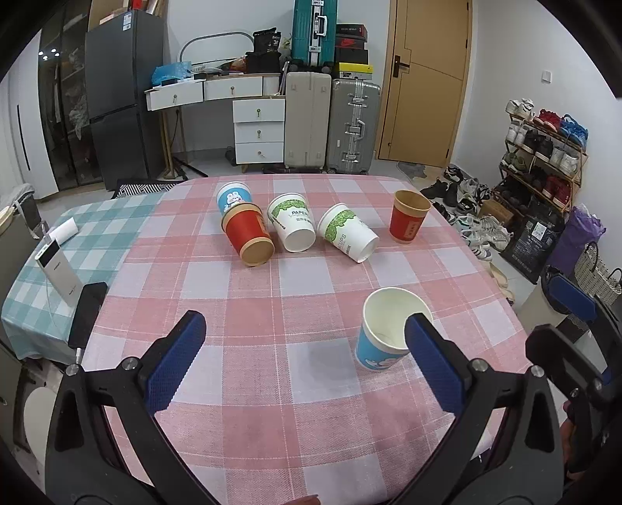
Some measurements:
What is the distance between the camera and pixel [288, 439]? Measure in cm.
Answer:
About 18.1 cm.
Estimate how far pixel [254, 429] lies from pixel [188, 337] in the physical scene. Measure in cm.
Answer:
Around 17.6 cm, point to point.
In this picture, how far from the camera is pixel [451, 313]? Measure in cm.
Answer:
That's 31.0 cm.
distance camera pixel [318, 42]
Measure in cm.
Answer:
Close to 115.7 cm.
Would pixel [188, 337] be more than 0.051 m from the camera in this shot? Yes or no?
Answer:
yes
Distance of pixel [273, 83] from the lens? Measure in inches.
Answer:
Roughly 52.4 in from the viewpoint.
